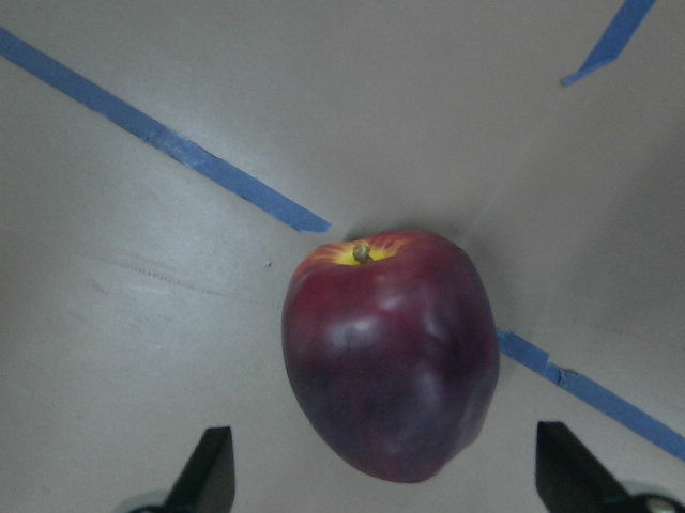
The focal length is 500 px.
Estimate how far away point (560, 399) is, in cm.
21.8
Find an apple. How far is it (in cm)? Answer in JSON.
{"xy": [391, 346], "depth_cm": 15.3}
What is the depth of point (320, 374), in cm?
15.9
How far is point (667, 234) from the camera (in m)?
0.20
